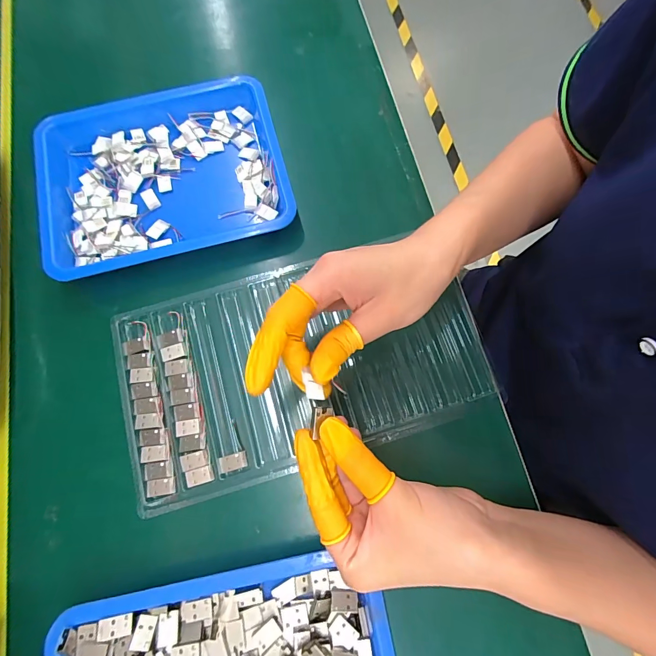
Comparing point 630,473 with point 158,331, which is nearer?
point 630,473

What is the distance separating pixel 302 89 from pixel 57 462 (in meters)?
0.419

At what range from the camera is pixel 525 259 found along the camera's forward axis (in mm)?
328

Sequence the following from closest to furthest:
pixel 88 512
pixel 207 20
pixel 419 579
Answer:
pixel 419 579 < pixel 88 512 < pixel 207 20

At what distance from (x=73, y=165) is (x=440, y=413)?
0.409 metres

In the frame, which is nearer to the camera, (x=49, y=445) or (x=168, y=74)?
(x=49, y=445)

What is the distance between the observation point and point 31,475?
0.925ft

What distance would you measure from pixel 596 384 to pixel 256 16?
0.477 meters

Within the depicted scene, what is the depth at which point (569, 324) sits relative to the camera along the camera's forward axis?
0.818ft

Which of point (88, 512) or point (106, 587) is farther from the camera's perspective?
point (88, 512)

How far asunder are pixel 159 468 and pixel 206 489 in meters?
0.040

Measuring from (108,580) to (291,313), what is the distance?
0.739 feet

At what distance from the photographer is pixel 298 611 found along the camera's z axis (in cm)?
25.2

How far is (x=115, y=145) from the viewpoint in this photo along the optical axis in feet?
1.168

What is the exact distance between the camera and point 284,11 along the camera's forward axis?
40.4 centimetres

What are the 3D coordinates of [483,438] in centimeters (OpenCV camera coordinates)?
(12.6, 8.9, 29.8)

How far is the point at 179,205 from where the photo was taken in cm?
34.6

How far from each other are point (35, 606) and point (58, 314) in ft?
0.718

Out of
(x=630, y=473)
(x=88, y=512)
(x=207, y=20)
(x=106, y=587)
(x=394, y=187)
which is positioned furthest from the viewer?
(x=207, y=20)

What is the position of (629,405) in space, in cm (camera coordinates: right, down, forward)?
(17.3, 4.4, 21.2)

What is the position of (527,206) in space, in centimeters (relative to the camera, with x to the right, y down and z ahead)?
(14.9, -9.1, 27.6)

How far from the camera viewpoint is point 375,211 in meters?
0.349

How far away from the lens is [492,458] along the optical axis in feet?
0.965
